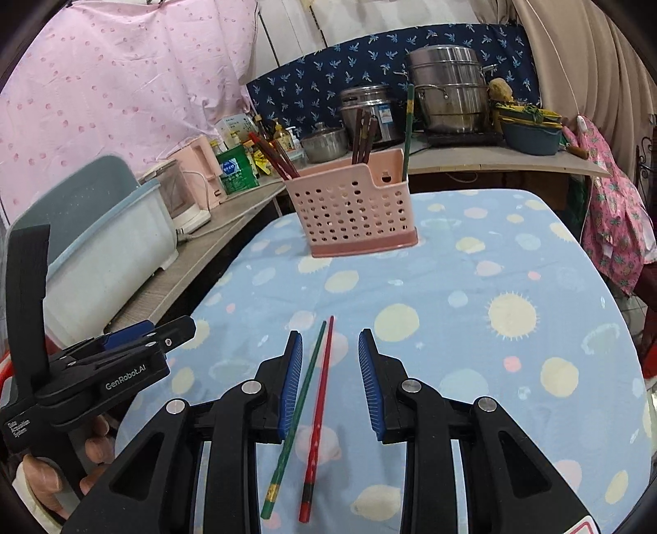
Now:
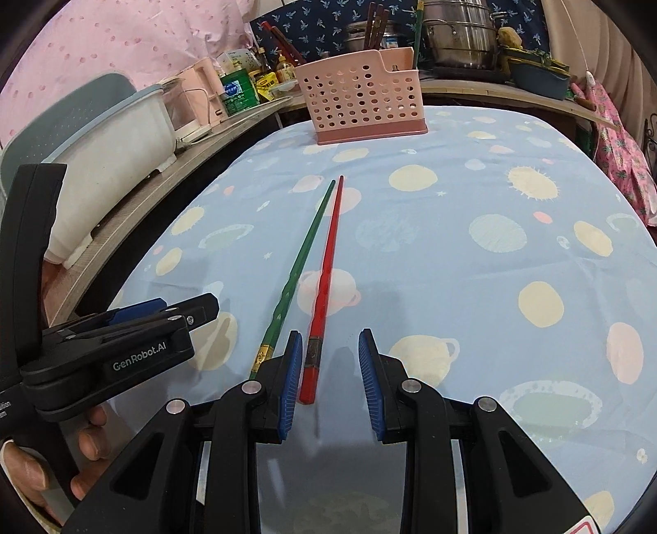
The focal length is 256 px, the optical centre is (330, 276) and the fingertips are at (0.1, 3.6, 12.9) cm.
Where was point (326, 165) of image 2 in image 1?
[319, 296]
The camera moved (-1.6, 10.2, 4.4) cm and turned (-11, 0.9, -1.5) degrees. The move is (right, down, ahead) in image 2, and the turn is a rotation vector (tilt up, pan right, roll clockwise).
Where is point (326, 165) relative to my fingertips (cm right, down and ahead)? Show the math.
In image 1: (319, 296)
Lens distortion: too large to triangulate
Estimated depth: about 31.2 cm
Right of the camera: about -0.5 cm
Down from the camera: about -14.4 cm
From the fingertips = (right, down, depth) - fingertips = (-0.5, -14.4, 31.2) - (0.1, 3.6, 12.9) = (-0.6, -18.0, 18.3) cm
If I closed now, would that point be between the fingertips? no
